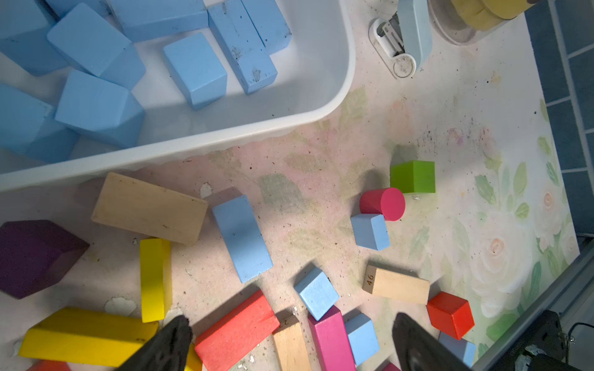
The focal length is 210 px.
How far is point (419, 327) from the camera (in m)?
0.079
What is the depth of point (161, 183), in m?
0.156
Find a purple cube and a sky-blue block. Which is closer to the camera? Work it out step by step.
Purple cube: at (56, 253), depth ≈ 11.7 cm
Sky-blue block: at (234, 213), depth ≈ 16.1 cm
Comparison: 11.7 < 16.1
Closer: purple cube
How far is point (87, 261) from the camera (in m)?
0.142
